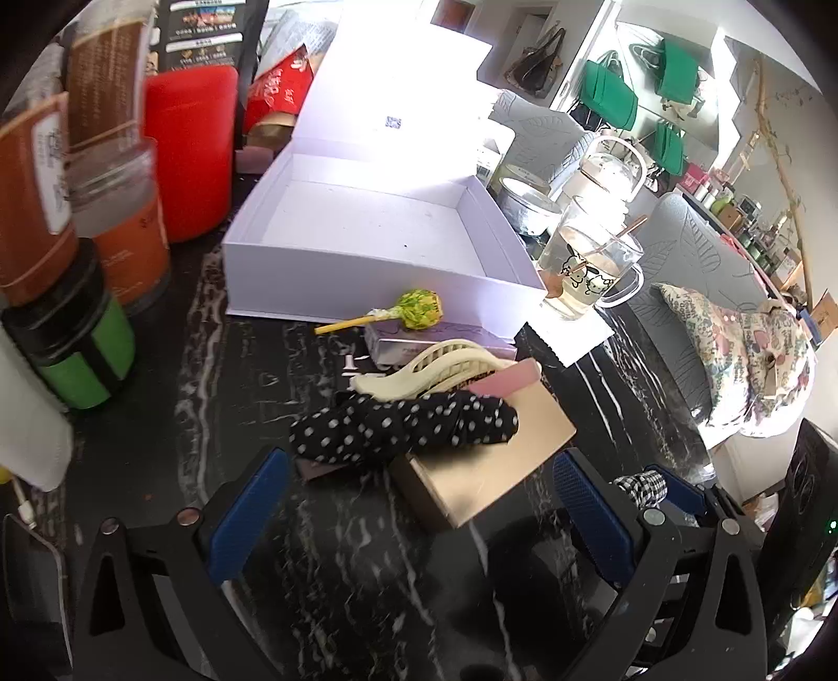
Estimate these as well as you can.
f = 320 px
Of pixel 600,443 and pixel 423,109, pixel 600,443 is lower.
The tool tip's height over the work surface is 5 cm.
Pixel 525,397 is 4 cm above the work surface.
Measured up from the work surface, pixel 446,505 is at 4 cm.
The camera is 17 cm above the work surface.
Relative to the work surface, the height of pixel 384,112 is 10 cm.
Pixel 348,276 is 4 cm above the work surface.
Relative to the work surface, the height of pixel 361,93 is 11 cm.
